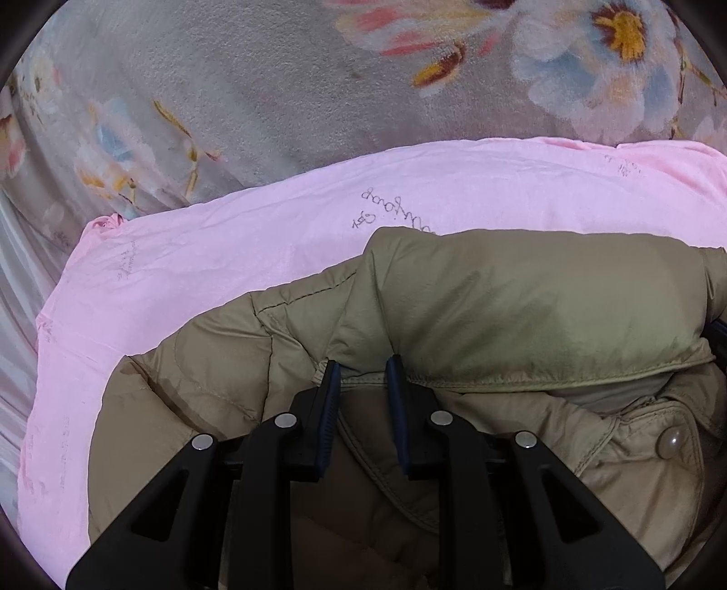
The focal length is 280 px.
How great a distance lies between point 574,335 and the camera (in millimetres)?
70

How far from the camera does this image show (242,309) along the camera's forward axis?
139 mm

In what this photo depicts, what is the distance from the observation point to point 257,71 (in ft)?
0.569

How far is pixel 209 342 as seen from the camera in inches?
4.98

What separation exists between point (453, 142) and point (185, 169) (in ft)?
1.022

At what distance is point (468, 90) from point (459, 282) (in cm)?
19.5

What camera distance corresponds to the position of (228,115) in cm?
21.2

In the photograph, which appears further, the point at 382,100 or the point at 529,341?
the point at 382,100

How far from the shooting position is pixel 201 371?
0.117 m

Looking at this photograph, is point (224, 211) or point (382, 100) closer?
point (382, 100)

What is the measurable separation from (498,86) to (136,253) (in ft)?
1.416

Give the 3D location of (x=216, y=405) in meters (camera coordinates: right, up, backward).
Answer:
(-0.067, -0.051, -0.106)

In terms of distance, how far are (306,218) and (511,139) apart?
19.7cm

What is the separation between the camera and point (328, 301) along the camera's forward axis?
0.126 metres

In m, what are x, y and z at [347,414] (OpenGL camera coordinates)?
(-0.006, -0.047, -0.102)

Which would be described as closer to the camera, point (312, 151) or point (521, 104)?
point (521, 104)

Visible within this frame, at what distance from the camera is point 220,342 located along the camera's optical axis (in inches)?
5.00

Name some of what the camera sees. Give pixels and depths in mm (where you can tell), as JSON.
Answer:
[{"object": "pale round snap button", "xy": [670, 443]}, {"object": "olive-tan quilted puffer jacket", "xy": [523, 318], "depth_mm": 81}]
